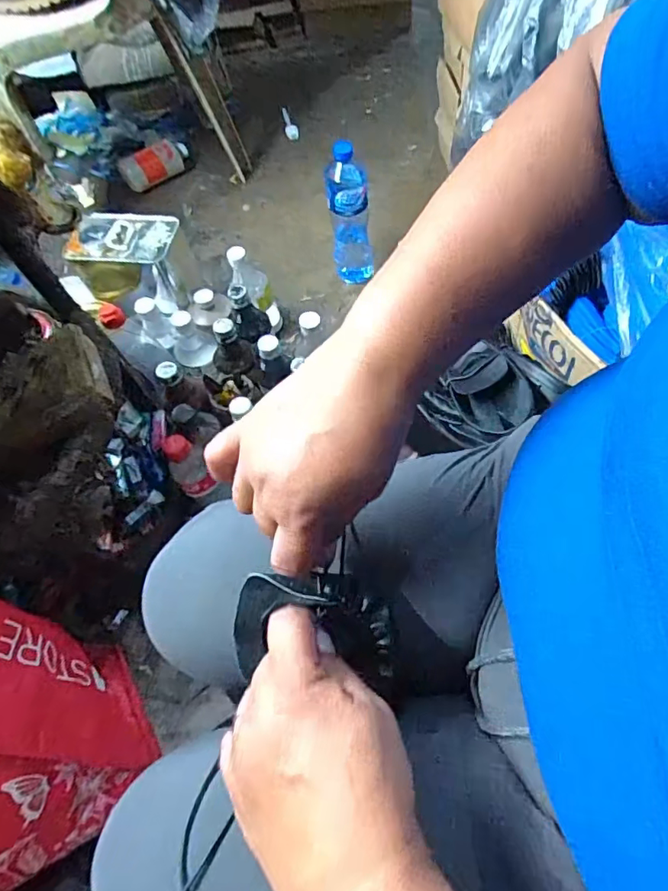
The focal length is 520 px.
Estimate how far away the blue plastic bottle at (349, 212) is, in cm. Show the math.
Endpoints: (342, 139), (355, 285)
Physical span: about 27.3 cm
Span in the image = sqrt((355 - 342)^2 + (285 - 139)^2) = 147 px
Depth = focal length * physical span / span in the image = 520 * 27.3 / 147 = 96.6 cm
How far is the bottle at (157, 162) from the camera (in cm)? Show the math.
Endpoints: (123, 180), (186, 149)
Physical span: about 16.3 cm
Span in the image = sqrt((186 - 123)^2 + (180 - 149)^2) = 70 px
Depth = focal length * physical span / span in the image = 520 * 16.3 / 70 = 121.1 cm
